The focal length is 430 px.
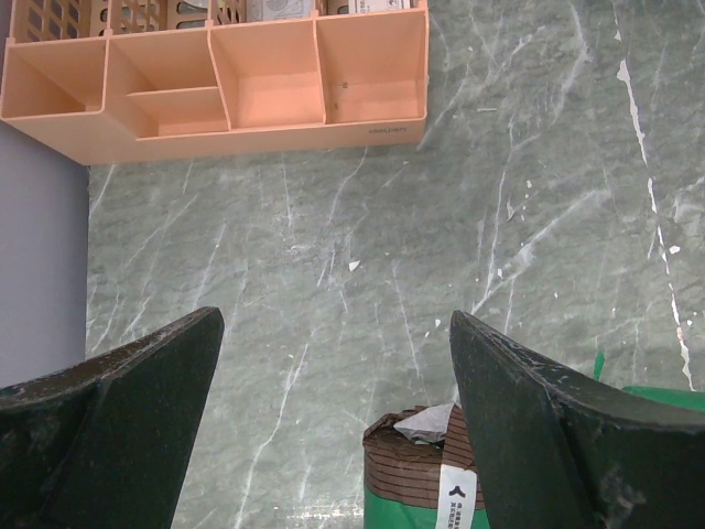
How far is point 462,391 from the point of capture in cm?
13.4

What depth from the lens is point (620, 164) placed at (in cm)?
37.0

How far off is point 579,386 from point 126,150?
40.6cm

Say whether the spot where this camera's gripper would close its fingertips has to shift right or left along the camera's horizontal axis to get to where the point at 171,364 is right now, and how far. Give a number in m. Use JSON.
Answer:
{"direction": "left", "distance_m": 0.048}

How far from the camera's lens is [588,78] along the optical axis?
38.5 cm

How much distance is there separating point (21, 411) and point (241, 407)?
12.55 inches

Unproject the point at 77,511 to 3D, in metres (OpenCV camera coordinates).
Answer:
(-0.048, 0.043, 0.075)

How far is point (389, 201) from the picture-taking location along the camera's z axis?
381 millimetres

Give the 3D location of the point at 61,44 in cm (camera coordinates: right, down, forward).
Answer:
(-22.6, -17.3, 33.2)

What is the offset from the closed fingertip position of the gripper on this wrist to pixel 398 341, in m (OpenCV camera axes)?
(0.038, 0.043, 0.212)

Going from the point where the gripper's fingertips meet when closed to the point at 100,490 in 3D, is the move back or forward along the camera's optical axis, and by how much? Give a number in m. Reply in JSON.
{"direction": "back", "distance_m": 0.068}

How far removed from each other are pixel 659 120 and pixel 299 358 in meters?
0.38

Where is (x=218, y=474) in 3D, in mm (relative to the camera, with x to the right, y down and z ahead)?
(-110, 172, 355)

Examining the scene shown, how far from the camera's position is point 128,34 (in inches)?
12.87

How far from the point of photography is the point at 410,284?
0.37 metres

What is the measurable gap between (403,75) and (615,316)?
0.27 metres

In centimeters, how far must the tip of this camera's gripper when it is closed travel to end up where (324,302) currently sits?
22.3

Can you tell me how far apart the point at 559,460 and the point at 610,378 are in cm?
32.8

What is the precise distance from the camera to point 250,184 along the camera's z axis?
0.39 meters

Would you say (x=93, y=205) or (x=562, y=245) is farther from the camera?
(x=93, y=205)

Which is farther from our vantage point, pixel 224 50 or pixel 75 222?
pixel 75 222

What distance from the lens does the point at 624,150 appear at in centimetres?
37.2

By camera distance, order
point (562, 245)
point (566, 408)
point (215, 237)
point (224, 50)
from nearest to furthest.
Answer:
point (566, 408)
point (224, 50)
point (562, 245)
point (215, 237)

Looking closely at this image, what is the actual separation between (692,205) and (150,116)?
0.47 m

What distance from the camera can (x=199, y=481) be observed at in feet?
1.17

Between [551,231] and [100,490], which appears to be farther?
[551,231]

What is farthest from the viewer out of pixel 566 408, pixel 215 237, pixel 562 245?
pixel 215 237
